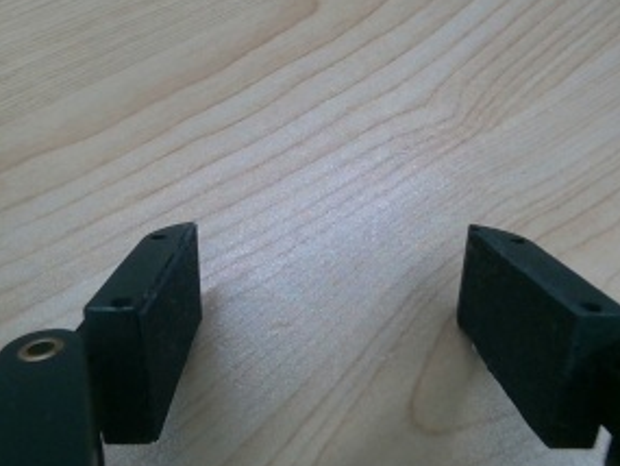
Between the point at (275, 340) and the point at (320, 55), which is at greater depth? The point at (320, 55)
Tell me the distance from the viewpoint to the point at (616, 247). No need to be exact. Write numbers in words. Twelve centimetres
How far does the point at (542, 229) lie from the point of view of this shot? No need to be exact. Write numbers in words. Twelve centimetres
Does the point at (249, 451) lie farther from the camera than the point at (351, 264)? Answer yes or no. No
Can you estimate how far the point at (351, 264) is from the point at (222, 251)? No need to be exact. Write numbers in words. Three centimetres
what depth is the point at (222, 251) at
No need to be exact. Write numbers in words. Eleven centimetres
